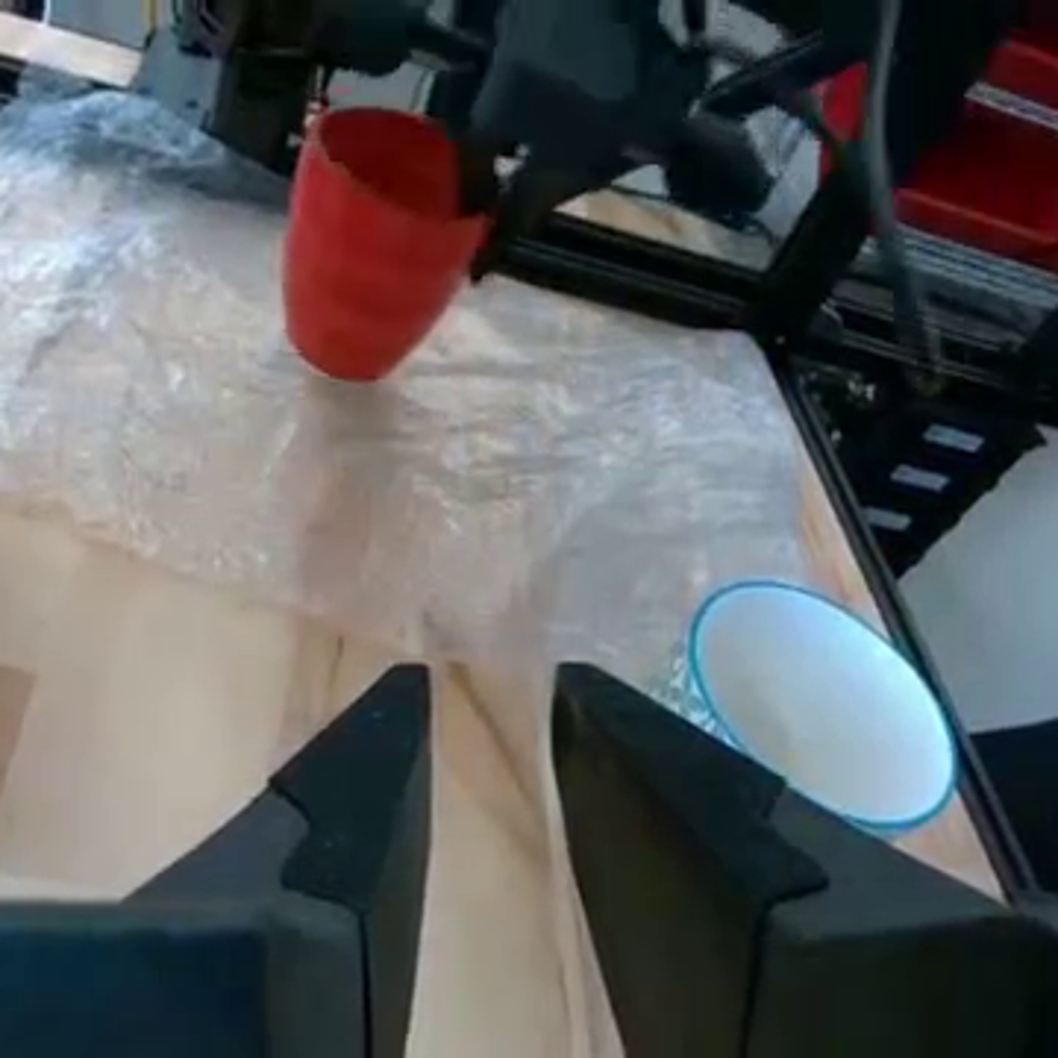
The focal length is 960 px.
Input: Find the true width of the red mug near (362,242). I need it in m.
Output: around 0.079 metres
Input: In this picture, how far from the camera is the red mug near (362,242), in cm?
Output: around 38.3 centimetres
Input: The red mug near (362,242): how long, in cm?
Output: around 11.6 centimetres
